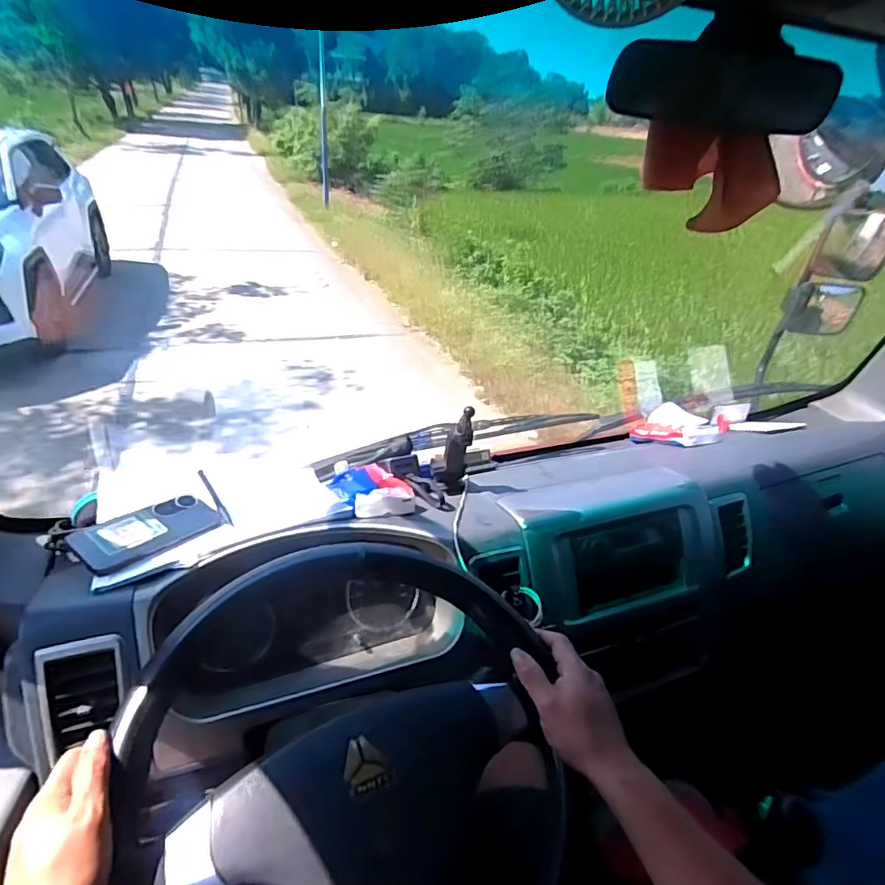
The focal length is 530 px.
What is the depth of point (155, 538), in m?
0.67
